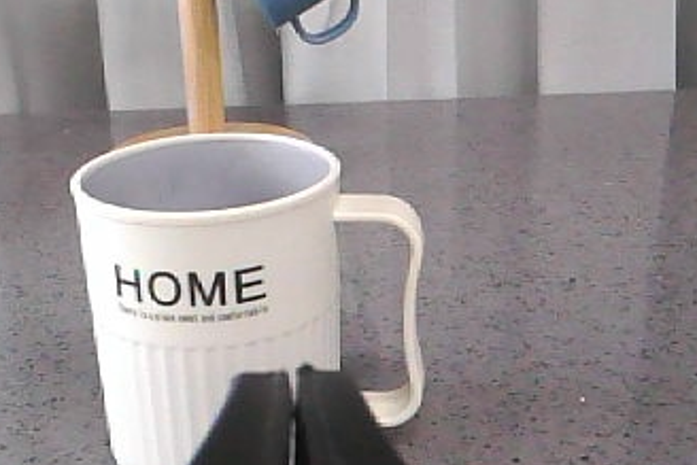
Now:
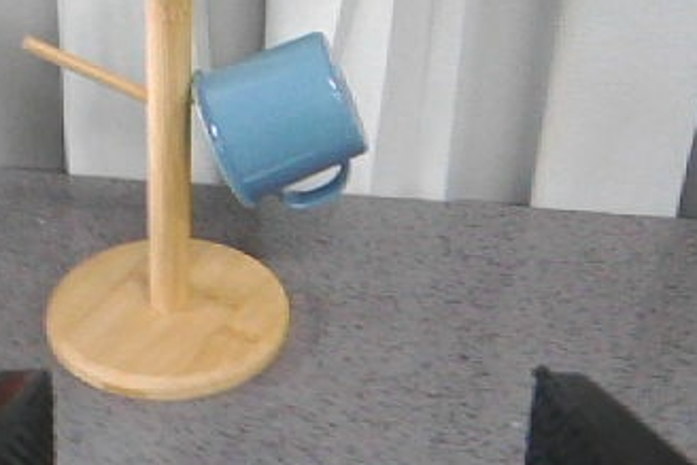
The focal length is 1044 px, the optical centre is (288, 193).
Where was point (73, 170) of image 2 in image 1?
[114, 107]
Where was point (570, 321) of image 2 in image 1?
[583, 145]
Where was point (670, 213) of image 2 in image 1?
[670, 85]
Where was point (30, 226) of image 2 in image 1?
[78, 136]
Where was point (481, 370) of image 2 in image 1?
[502, 175]
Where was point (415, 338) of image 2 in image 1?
[439, 164]
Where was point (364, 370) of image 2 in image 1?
[393, 183]
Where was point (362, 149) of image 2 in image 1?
out of view
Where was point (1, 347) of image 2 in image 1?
[56, 195]
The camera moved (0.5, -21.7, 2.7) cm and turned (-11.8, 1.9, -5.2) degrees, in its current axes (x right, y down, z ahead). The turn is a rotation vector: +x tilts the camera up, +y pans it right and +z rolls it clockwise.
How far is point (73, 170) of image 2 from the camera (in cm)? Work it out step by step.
In image 1: (114, 107)
Lens distortion: small
Corrected for the turn = (114, 107) rotated by (11.8, -1.9, 5.2) degrees = (89, -136)
Parallax in y = -136 - 170 = -306 px
Pixels from centre = -136 - 193 = -329 px
Depth = (focal length × move down - pixels from centre × move ahead) / parallax = (1044 × (-21.7) - (-329) × 2.7) / (-306) = (-22654.8 - (-888.3)) / (-306) = -21766.5 / (-306) = 71.1 cm
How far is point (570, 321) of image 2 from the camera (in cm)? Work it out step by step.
In image 1: (583, 145)
Lens distortion: small
Corrected for the turn = (583, 145) rotated by (11.8, -1.9, 5.2) degrees = (567, -48)
Parallax in y = -48 - 321 = -369 px
Pixels from centre = -48 - 193 = -241 px
Depth = (focal length × move down - pixels from centre × move ahead) / parallax = (1044 × (-21.7) - (-241) × 2.7) / (-369) = (-22654.8 - (-650.7)) / (-369) = -22004.1 / (-369) = 59.6 cm
